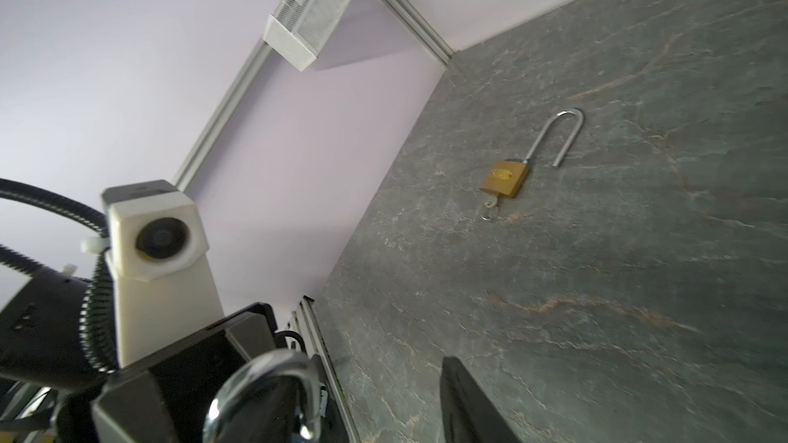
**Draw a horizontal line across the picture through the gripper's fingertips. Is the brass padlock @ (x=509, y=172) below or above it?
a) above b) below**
a

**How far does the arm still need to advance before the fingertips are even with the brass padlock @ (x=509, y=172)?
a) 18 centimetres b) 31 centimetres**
b

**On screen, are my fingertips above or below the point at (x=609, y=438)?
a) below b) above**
b

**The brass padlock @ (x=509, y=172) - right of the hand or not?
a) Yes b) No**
a

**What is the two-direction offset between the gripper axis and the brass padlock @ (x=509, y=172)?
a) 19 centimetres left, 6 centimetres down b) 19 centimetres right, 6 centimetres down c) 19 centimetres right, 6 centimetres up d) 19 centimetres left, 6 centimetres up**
b

